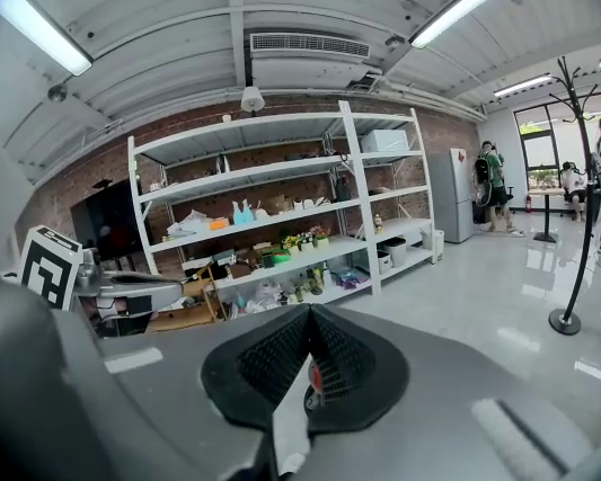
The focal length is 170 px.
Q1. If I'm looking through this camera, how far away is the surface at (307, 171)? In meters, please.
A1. 1.693 meters.

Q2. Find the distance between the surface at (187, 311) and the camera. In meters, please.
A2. 1.212 meters.

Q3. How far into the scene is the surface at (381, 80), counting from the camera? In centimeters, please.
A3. 151.7 centimeters.

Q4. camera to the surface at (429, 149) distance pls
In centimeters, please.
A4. 227.4 centimeters.

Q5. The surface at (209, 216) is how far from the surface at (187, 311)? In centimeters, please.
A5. 101.8 centimeters.

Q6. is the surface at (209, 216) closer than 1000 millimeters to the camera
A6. No.

